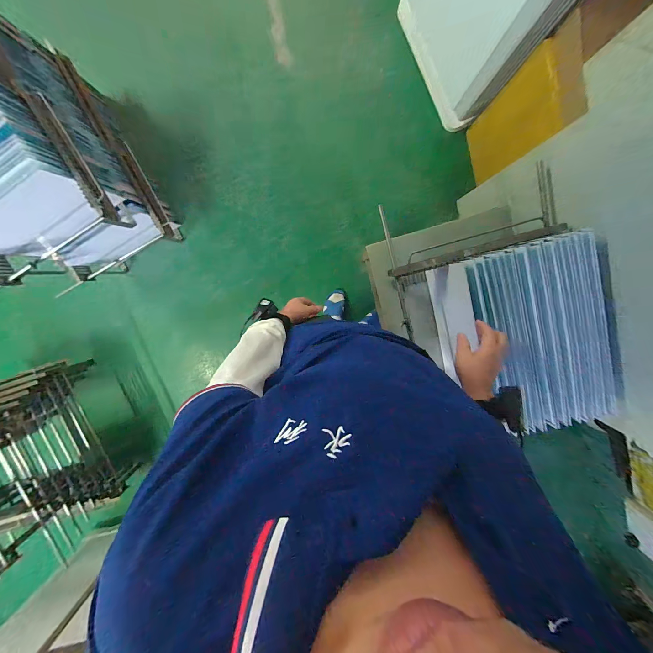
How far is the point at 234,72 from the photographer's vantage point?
131.9cm

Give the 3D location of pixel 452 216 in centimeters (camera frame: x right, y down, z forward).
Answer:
(65.0, -56.6, 143.0)

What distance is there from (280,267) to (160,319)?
0.708 meters

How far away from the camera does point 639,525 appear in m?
0.648

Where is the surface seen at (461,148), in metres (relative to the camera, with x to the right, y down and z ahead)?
(0.639, -0.842, 1.311)

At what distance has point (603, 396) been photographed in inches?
24.07

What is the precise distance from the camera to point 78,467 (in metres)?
1.304

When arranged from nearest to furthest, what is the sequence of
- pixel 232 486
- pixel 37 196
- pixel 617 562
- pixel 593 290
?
pixel 232 486 → pixel 593 290 → pixel 617 562 → pixel 37 196

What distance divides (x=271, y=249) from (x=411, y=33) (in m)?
1.158

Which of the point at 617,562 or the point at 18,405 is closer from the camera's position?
the point at 617,562

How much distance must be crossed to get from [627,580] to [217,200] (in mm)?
1930

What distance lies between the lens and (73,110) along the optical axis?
40.50 inches

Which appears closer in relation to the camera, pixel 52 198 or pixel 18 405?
pixel 52 198

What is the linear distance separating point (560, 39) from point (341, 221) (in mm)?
1012

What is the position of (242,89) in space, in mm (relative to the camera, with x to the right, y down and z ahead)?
(-394, -1109, 1298)

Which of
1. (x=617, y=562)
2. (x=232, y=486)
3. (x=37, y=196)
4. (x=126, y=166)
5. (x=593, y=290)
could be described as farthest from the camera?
(x=126, y=166)

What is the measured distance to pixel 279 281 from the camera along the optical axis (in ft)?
5.154

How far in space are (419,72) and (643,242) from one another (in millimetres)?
1244

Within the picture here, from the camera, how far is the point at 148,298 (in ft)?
4.742

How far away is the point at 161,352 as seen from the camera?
5.061ft

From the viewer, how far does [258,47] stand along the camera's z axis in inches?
49.69

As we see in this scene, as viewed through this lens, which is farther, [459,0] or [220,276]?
[220,276]

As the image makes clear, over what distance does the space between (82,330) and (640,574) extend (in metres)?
2.183
